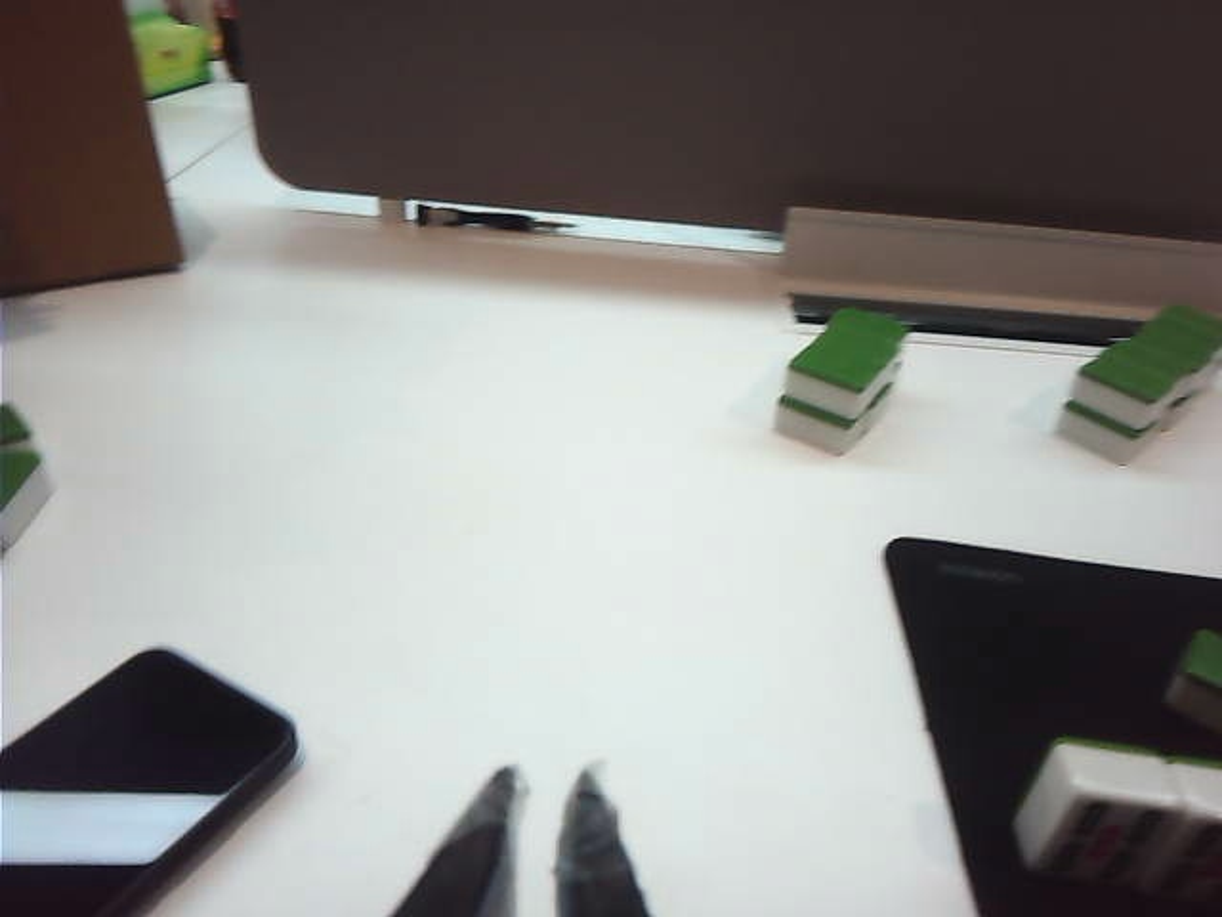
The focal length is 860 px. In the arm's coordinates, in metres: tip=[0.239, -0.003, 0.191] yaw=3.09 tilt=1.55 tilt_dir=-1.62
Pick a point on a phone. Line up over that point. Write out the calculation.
Phone: at (134, 753)
Where the gripper would land: below the image
Error right in the image ~ -0.140 m
Error up in the image ~ 0.127 m
Image right, in the arm's axes = (cos(yaw), sin(yaw)) = (cos(3.09), sin(3.09)) = (-0.999, 0.052)
Image up, in the arm's axes = (-sin(yaw), cos(yaw)) = (-0.052, -0.999)
Move = error right * image right + error up * image up = -0.140 * (-0.999, 0.052) + 0.127 * (-0.052, -0.999) = (0.133, -0.134) m
Goal = tip + move = (0.239, -0.003) + (0.133, -0.134) = (0.372, -0.137) m
Length of the move = sqrt(0.133**2 + (-0.134)**2) = 0.189 m
Already lined up (within 0.02 m)? 0.189 >= 0.02, so no
